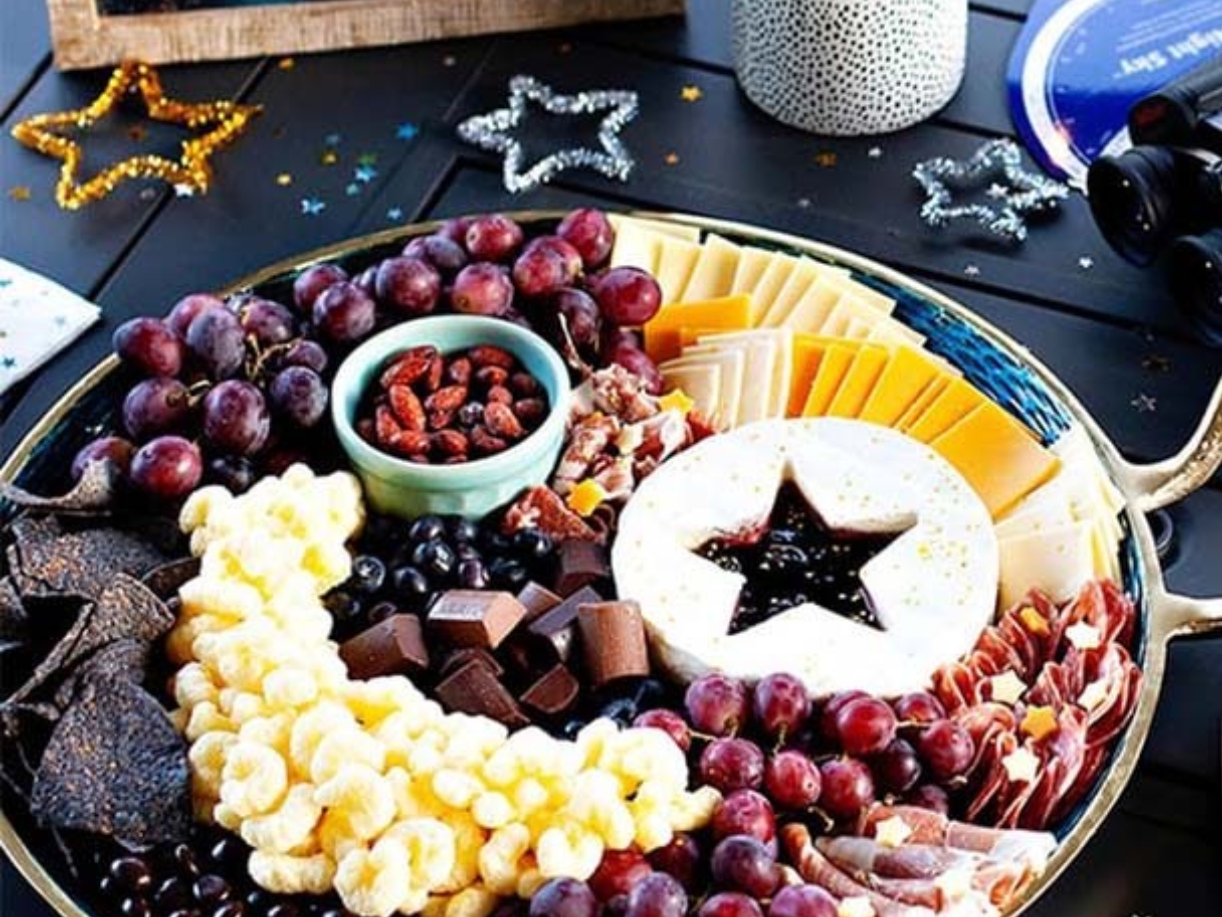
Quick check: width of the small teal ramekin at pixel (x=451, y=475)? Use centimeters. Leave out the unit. 8.8
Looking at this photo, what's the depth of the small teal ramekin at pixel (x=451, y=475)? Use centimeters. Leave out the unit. 161.5
